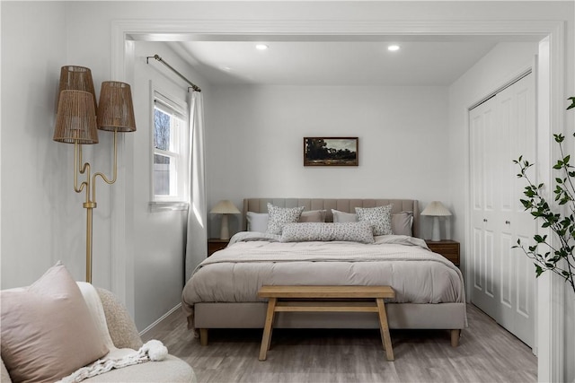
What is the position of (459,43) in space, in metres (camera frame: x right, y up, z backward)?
(1.60, 1.38, -4.16)

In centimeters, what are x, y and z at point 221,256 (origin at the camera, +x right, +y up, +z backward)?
(-56, -56, -382)

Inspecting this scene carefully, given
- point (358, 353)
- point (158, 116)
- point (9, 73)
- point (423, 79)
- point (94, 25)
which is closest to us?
point (9, 73)

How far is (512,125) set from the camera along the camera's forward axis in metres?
3.90

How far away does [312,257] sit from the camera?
375 centimetres

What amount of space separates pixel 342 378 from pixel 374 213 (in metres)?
2.61

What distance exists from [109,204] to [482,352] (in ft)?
9.47

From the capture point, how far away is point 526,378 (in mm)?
2941

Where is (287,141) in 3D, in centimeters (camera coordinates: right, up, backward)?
(1, 65, -580)

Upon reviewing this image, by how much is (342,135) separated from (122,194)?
3.62 meters

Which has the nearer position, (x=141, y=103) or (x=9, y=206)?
(x=9, y=206)

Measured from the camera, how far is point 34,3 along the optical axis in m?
2.36

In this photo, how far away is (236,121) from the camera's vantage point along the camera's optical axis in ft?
19.1

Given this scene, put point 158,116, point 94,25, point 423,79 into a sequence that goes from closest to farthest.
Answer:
point 94,25
point 158,116
point 423,79

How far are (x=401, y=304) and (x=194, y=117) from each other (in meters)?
2.97

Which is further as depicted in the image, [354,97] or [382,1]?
[354,97]

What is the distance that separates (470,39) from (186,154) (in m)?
3.27

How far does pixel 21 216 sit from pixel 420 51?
3.72m

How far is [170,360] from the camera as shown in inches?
76.9

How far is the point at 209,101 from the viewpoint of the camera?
5734mm

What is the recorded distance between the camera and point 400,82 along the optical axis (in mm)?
5562

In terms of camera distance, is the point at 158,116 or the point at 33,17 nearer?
the point at 33,17

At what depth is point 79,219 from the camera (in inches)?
104
